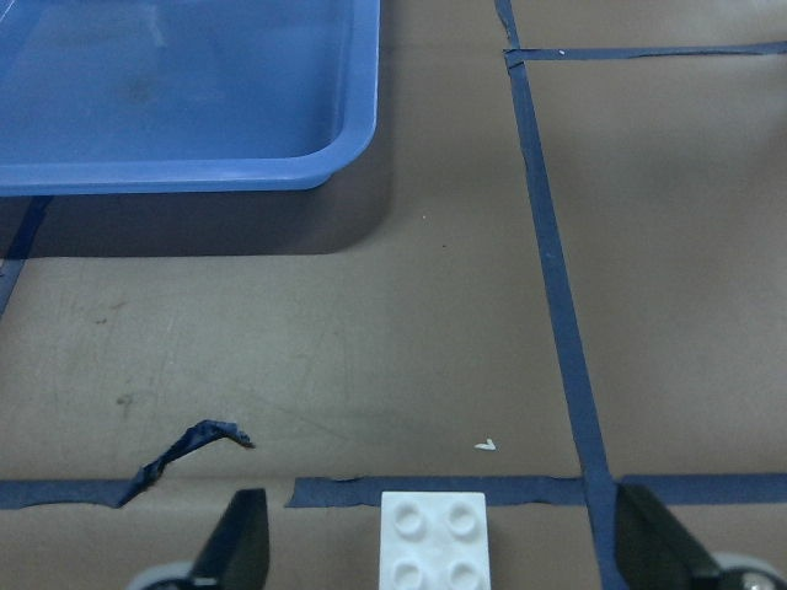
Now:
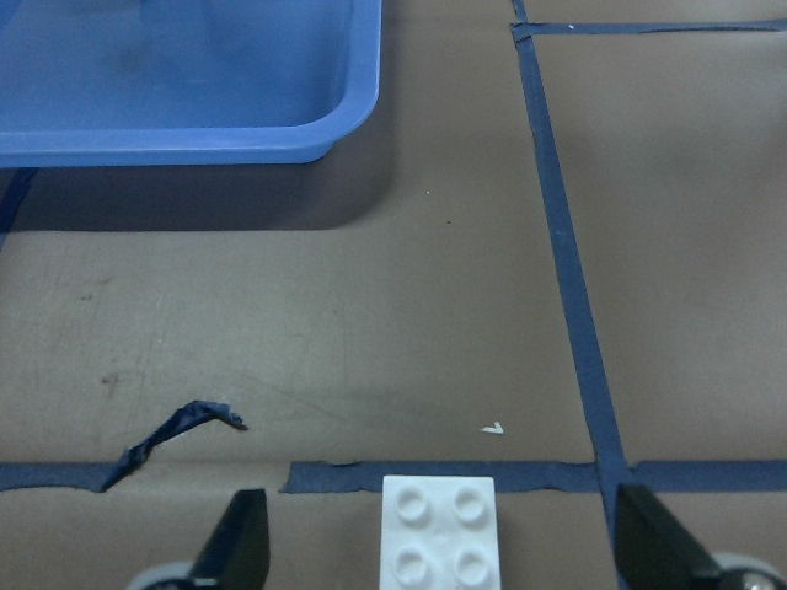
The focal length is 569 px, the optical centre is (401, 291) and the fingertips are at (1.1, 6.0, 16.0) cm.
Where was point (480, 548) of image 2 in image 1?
[472, 560]
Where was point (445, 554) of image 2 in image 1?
[440, 566]
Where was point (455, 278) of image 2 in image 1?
[450, 300]
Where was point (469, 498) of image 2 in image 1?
[461, 512]
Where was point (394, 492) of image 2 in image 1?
[392, 507]
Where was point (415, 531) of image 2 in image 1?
[412, 544]
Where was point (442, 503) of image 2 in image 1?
[436, 517]
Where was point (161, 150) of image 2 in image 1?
[170, 181]
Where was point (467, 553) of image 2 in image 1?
[460, 565]
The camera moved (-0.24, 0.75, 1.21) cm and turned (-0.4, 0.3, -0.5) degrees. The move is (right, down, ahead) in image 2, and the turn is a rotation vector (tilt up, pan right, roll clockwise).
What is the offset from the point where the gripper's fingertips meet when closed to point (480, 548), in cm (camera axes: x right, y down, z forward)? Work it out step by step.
Match in image 1: (472, 560)
Lens distortion: small
Without the rotation = (472, 560) rotated by (0.4, -0.3, 0.5) degrees = (466, 556)
Disparity in x = 466 − 480 = -14 px
Pixels from centre = 466 − 401 = 65 px
Depth = (focal length × move right − pixels from centre × move ahead) ÷ disparity = (569 × (-0.24) − 65 × 1.21) ÷ (-14) = (-136.56 − 78.65) ÷ (-14) = -215.21 ÷ (-14) = 15.4 cm
Right of the camera = (x − centre x) × depth ÷ focal length = (480 − 401) × 15.4 ÷ 569 = 2.1 cm
Down from the camera = (y − centre y) × depth ÷ focal length = (548 − 291) × 15.4 ÷ 569 = 7.0 cm
From the fingertips = (right, down, depth) − fingertips = (2.1, 7.0, 15.4) − (1.1, 6.0, 16.0) = (1.0, 1.0, -0.6) cm
If I closed now, would that point be between the fingertips? yes
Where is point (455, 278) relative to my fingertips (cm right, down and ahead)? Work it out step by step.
Match in image 1: (450, 300)
Lens distortion: small
Without the rotation = (450, 300) rotated by (0.4, -0.3, 0.5) degrees = (447, 296)
Disparity in y = 296 − 278 = 18 px
Pixels from centre = 296 − 291 = 5 px
Depth = (focal length × move down − pixels from centre × move ahead) ÷ disparity = (569 × 0.75 − 5 × 1.21) ÷ 18 = (426.75 − 6.05) ÷ 18 = 420.7 ÷ 18 = 23.4 cm
Right of the camera = (x − centre x) × depth ÷ focal length = (455 − 401) × 23.4 ÷ 569 = 2.2 cm
Down from the camera = (y − centre y) × depth ÷ focal length = (278 − 291) × 23.4 ÷ 569 = -0.5 cm
From the fingertips = (right, down, depth) − fingertips = (2.2, -0.5, 23.4) − (1.1, 6.0, 16.0) = (1.1, -6.5, 7.4) cm
If I closed now, would that point be between the fingertips? no
